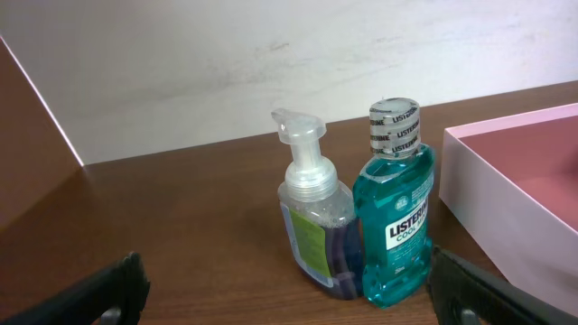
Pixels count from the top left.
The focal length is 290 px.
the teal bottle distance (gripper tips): 12.5 centimetres
